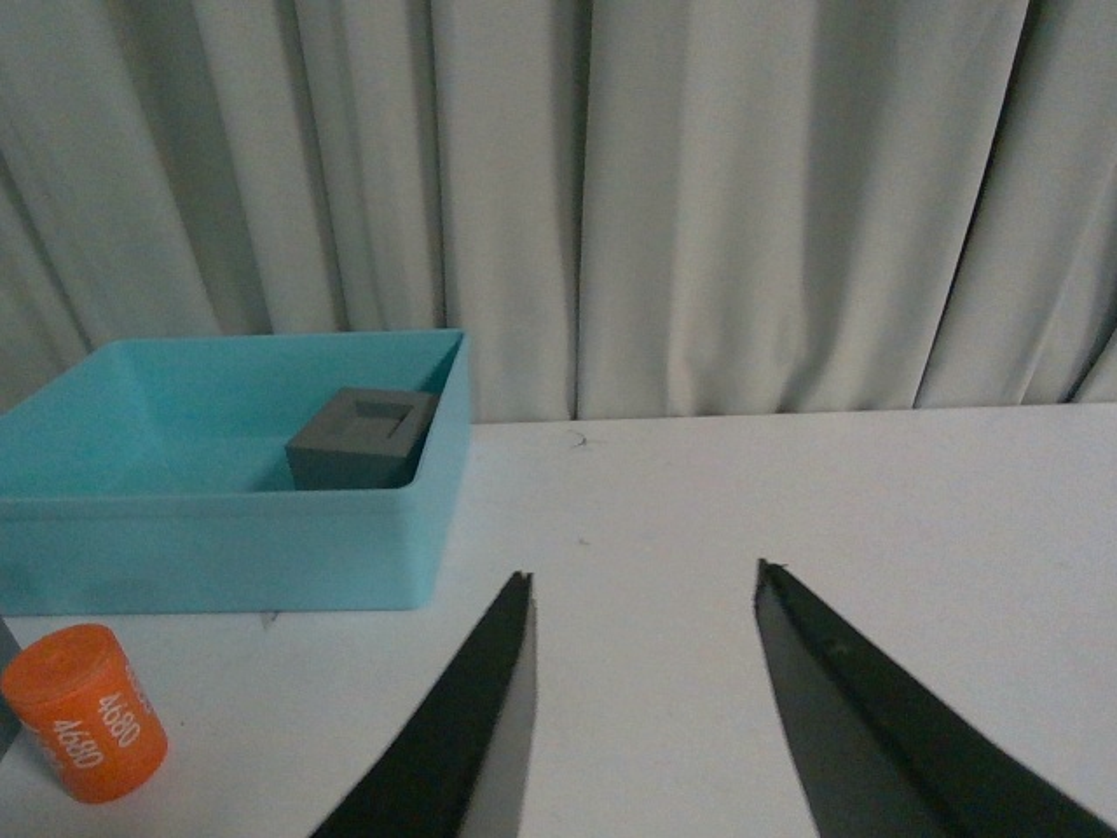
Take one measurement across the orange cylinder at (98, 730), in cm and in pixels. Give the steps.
Real size ≈ 9.2 cm
Edges: (43, 637), (134, 790)
Apparent size = √((134 - 43)² + (790 - 637)²) = 178 px
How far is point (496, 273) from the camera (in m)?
0.585
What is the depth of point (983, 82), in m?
0.497
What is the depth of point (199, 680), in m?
0.418
